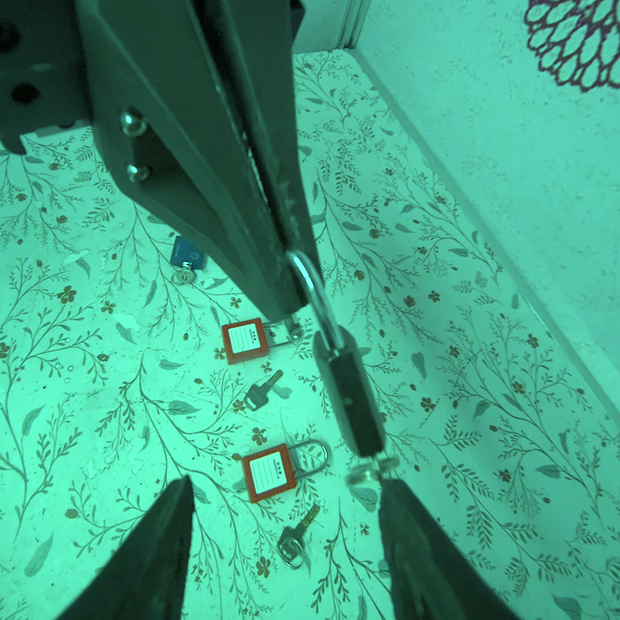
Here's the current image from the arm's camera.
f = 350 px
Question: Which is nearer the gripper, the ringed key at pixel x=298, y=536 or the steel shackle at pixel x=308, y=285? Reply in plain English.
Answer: Should be the steel shackle.

